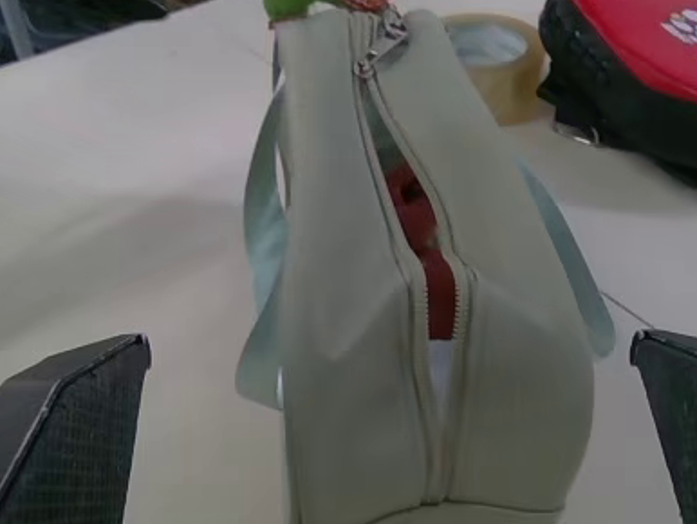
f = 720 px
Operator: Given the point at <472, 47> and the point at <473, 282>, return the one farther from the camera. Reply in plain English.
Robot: Depth comparison of the point at <472, 47> and the point at <473, 282>: the farther is the point at <472, 47>.
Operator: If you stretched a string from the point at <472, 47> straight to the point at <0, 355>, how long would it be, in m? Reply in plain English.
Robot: The estimated distance from the point at <0, 355> to the point at <472, 47> is 0.403 metres.
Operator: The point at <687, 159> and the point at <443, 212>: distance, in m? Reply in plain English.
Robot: distance from the point at <687, 159> to the point at <443, 212> is roughly 0.302 metres
